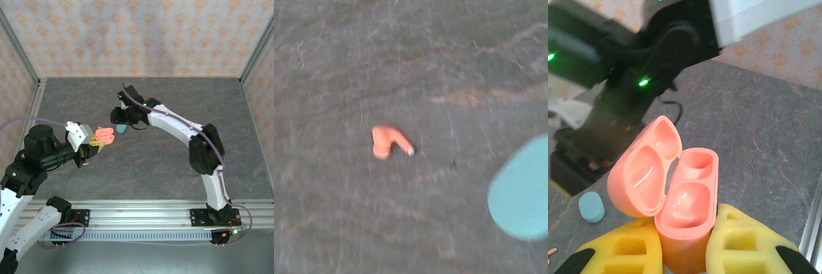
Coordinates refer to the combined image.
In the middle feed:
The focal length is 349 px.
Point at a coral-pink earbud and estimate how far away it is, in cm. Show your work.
Position in the image: (391, 142)
Endpoints: (373, 142), (407, 140)
Size in the image = √((407 − 373)² + (142 − 140)²) = 34 px
Actual size ≈ 2.4 cm
Depth = focal length × actual size / size in the image = 349 × 2.4 / 34 = 24.6 cm
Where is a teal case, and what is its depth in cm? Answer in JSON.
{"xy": [543, 186], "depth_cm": 17.7}
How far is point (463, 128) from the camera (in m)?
0.224
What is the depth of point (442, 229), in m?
0.229
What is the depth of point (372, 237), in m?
0.255
